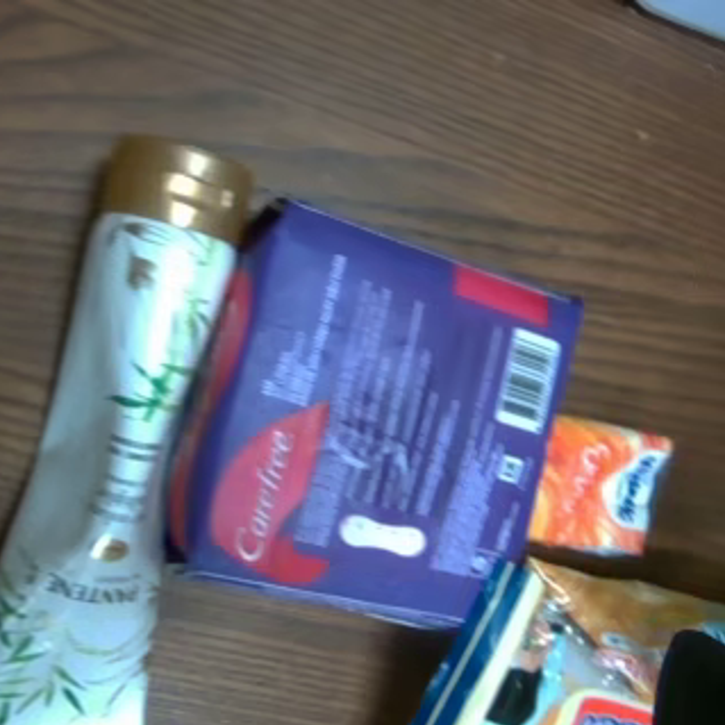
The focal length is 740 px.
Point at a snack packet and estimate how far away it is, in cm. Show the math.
Location: (607, 462)
Endpoints: (586, 551), (614, 427)
Span in pixels = √((614 − 586)² + (551 − 427)²) = 127 px
Actual span ≈ 5.1 cm
Depth = focal length × actual span / span in pixels = 740 × 5.1 / 127 = 29.7 cm
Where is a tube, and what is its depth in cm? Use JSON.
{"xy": [42, 689], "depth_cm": 24.8}
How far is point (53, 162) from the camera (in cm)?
26.2
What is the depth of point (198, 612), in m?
0.28
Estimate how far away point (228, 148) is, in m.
0.28
